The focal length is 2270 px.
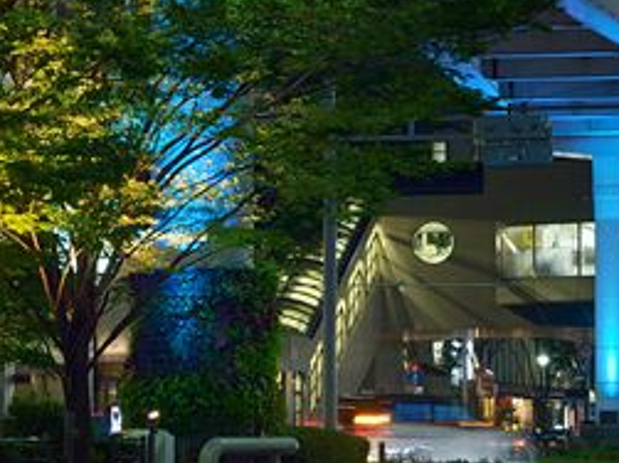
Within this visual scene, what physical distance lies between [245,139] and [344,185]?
1602 millimetres

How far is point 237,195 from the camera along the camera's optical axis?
1408 inches

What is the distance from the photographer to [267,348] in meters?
41.8

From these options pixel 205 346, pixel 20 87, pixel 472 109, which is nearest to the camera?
pixel 20 87

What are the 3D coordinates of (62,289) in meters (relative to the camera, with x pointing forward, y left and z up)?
(34.35, 3.70, -0.87)

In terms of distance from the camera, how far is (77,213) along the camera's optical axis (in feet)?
99.0

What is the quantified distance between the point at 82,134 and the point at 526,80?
3878 centimetres

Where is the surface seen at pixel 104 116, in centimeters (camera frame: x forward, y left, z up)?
(3034, 272, 153)

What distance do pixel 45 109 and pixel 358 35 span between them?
4595mm

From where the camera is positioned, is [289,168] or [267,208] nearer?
[289,168]

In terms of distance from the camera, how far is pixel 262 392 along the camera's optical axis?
4156cm

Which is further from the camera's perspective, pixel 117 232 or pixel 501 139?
pixel 501 139

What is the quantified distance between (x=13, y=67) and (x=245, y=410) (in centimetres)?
1221

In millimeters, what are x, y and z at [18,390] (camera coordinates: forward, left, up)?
(70155, 8910, -4869)

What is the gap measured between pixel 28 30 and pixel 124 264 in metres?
6.72

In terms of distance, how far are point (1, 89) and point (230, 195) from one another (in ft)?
23.4

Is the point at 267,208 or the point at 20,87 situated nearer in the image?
the point at 20,87

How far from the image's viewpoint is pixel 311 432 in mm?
42575

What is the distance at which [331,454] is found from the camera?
42.6 meters

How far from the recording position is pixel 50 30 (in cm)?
2957

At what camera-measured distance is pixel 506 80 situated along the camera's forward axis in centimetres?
6630

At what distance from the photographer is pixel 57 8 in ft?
103

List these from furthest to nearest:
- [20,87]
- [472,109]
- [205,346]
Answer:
1. [205,346]
2. [472,109]
3. [20,87]
